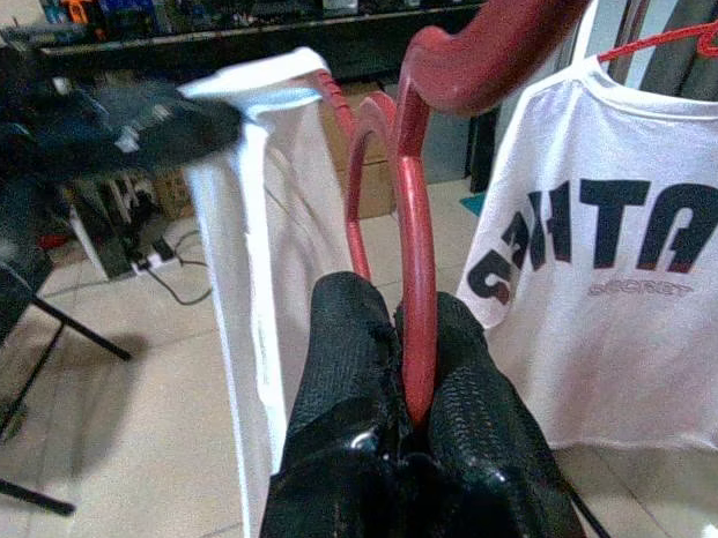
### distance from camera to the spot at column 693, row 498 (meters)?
0.873 m

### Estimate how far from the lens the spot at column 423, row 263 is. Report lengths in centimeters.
6.5 cm

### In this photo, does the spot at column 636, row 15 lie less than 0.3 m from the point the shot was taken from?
no

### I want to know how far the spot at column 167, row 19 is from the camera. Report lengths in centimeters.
123.6 cm

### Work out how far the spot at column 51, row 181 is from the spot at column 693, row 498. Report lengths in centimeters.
111.4 cm

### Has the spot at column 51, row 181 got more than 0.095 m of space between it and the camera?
yes

